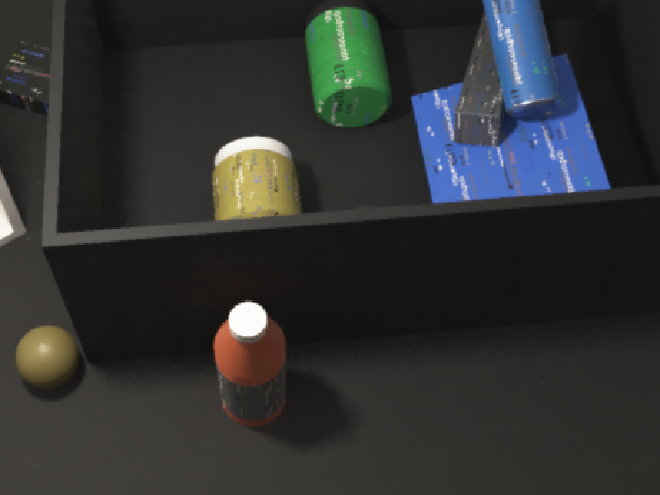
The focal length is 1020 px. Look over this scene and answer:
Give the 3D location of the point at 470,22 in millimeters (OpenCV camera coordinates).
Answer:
(166, -266, 1194)

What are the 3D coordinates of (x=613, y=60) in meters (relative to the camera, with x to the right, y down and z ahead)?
(0.322, -0.212, 1.153)

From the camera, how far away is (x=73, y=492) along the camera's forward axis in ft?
2.985

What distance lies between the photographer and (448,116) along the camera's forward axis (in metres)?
1.046

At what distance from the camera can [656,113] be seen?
3.455ft

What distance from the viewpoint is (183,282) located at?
2.806 ft

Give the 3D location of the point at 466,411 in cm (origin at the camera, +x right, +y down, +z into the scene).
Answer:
(12.6, 15.1, 96.0)

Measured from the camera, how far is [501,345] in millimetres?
995

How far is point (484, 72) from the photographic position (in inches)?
41.24

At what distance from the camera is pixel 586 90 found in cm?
115.3

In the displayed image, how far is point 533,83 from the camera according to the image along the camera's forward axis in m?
0.968

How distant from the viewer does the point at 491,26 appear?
0.993 m
